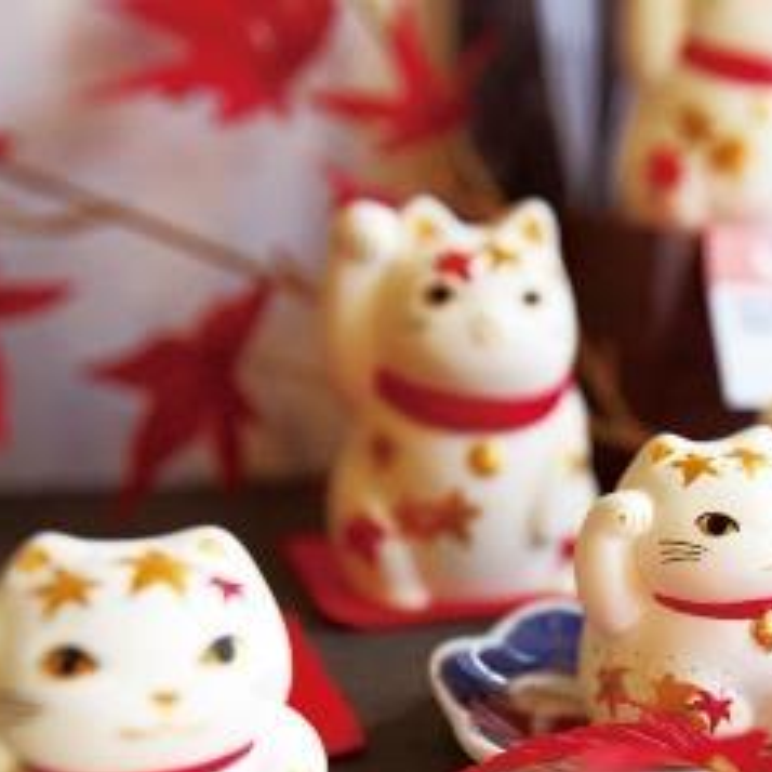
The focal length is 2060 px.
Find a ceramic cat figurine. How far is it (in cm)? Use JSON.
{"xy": [124, 760], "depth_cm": 28.6}
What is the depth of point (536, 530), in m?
0.45
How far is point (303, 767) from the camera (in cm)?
30.8
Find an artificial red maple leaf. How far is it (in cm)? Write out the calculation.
Pixel: (189, 390)
Endpoints: (131, 504), (254, 283)
Size in pixels = √((254 - 131)² + (504 - 283)²) = 253 px
Physical size ≈ 6.1 cm
Depth = focal length · physical size / size in pixels = 2060 · 6.1 / 253 = 49.7 cm
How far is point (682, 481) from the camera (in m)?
0.34
